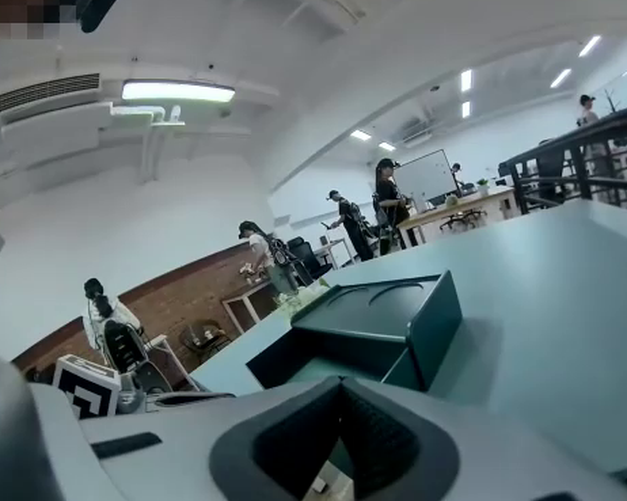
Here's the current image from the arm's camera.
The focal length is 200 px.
<question>I'd like the distance from the camera to pixel column 462, row 221. Use metres.</question>
<answer>4.08</answer>
<question>I'd like the distance from the camera to the box at column 383, row 317. Use metres.</question>
<answer>0.23</answer>
<question>I'd like the distance from the camera to pixel column 520, row 245. Use metres.</question>
<answer>0.34</answer>
<question>I'd like the distance from the camera to pixel column 306, row 245. Use metres.</question>
<answer>3.82</answer>
<question>I'd like the distance from the camera to pixel column 323, row 242. Use metres.</question>
<answer>4.58</answer>
<question>I'd like the distance from the camera to pixel column 429, row 128. Use metres.</question>
<answer>4.89</answer>
<question>Pixel column 384, row 141 and pixel column 413, row 367: which is further from the camera?</question>
<answer>pixel column 384, row 141</answer>
<question>Find the distance between pixel column 462, row 221 and the box at column 383, row 317. Use metres.</question>
<answer>5.17</answer>
